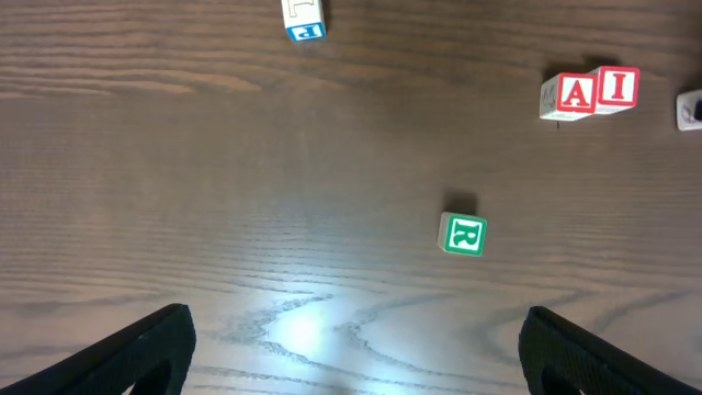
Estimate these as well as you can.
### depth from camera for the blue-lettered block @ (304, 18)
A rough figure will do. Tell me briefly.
The blue-lettered block @ (304, 18) has a depth from the camera of 28 cm.

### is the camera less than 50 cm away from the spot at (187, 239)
yes

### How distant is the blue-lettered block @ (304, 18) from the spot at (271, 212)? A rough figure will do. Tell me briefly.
Measured in 3D, the distance from the spot at (271, 212) to the blue-lettered block @ (304, 18) is 16 cm.

